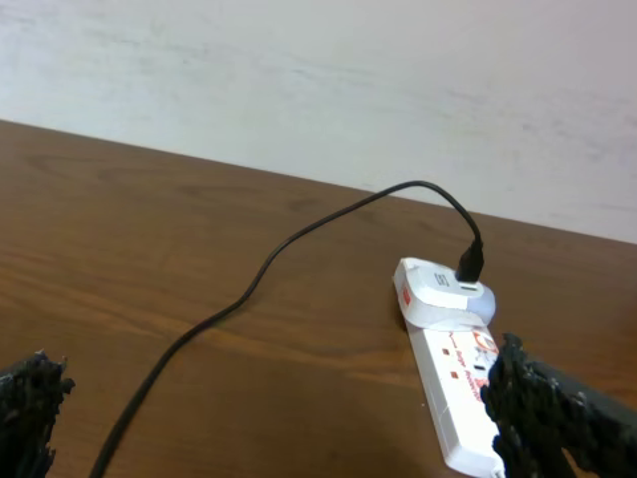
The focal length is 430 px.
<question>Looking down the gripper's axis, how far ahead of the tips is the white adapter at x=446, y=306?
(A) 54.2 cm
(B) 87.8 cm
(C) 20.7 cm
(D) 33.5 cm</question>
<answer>C</answer>
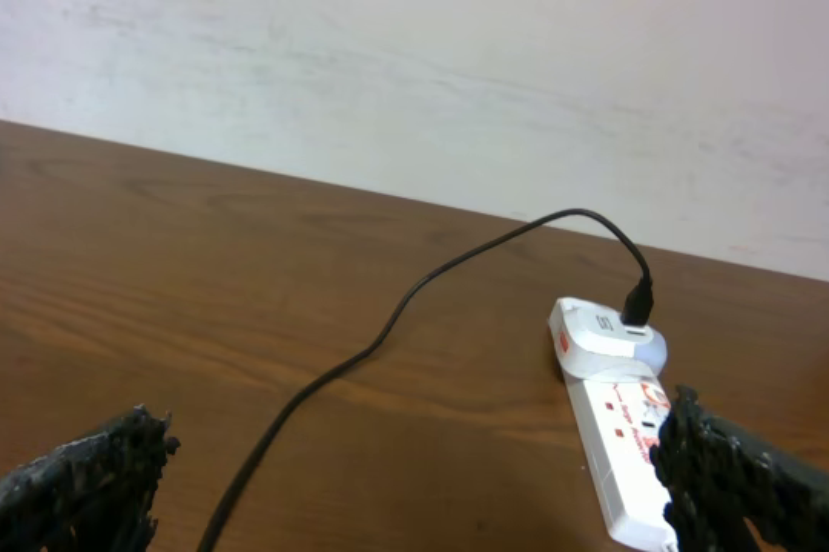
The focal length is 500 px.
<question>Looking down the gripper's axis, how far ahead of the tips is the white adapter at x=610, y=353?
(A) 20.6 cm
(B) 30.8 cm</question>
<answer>A</answer>
